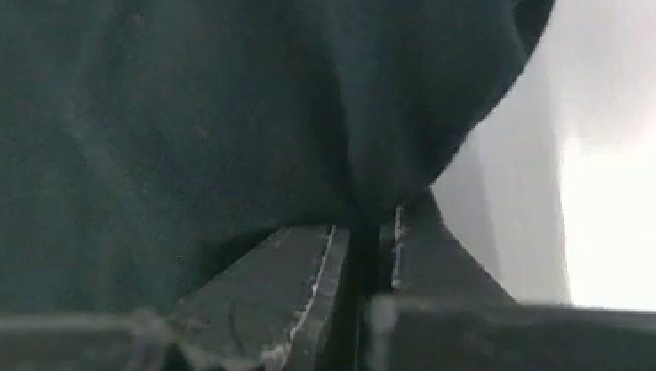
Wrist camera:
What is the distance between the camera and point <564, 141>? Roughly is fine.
It's about 17 centimetres away.
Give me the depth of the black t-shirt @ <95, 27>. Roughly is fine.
Its depth is about 18 centimetres.
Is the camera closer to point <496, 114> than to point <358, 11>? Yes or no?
no
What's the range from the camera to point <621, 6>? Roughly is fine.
It's 15 centimetres away.
